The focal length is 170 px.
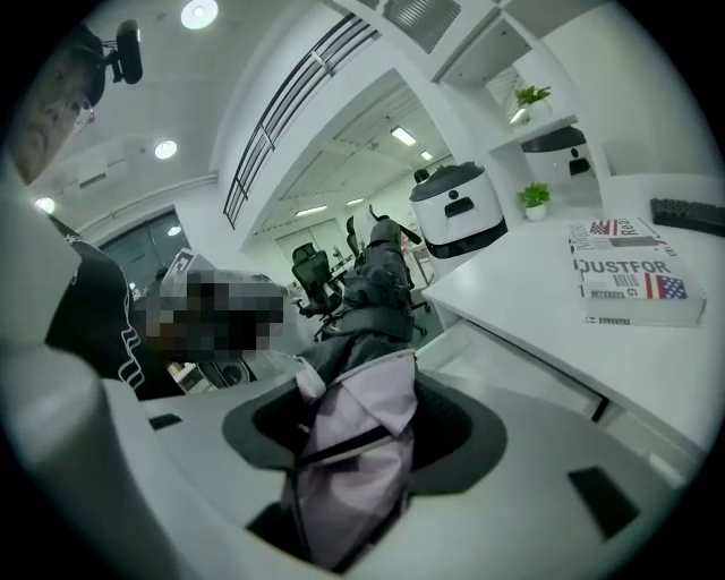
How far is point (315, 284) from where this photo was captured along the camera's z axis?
1.925m

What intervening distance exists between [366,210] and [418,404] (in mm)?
1609

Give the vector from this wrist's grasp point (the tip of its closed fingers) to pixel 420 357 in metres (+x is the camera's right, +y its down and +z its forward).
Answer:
(0.147, 0.116, 0.278)

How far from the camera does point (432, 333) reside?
135.0 cm

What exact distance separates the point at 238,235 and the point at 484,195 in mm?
5212

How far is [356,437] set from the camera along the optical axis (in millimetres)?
72

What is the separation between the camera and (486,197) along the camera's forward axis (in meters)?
0.759

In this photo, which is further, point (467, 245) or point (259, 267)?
point (259, 267)

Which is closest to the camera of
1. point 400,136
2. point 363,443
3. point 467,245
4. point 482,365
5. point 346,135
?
point 363,443

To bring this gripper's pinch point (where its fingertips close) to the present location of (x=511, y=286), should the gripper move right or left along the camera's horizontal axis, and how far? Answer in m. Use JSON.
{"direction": "right", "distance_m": 0.262}

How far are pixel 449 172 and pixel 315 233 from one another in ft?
16.954

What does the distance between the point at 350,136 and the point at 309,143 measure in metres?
0.918

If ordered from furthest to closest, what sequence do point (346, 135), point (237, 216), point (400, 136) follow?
point (237, 216) > point (400, 136) > point (346, 135)

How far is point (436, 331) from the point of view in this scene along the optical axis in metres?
1.345

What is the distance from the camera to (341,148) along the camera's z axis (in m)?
2.542

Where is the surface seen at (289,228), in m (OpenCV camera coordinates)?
(-2.389, -1.931, 5.158)

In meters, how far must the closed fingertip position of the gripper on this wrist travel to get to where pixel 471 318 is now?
0.232

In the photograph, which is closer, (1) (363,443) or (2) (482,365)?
(1) (363,443)

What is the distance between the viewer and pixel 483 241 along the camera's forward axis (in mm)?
857

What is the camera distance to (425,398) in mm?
79

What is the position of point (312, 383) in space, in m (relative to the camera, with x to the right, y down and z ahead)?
(-0.026, 0.049, 0.078)

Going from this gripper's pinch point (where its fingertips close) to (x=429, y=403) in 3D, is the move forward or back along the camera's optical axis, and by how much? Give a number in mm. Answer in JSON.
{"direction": "back", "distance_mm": 32}

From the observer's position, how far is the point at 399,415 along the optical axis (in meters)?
0.076

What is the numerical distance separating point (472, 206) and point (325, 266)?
63.44 inches

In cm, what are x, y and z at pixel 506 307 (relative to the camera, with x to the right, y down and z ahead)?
(21.6, 3.0, 21.2)

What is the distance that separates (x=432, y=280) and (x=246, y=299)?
95.36 inches

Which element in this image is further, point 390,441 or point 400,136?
point 400,136
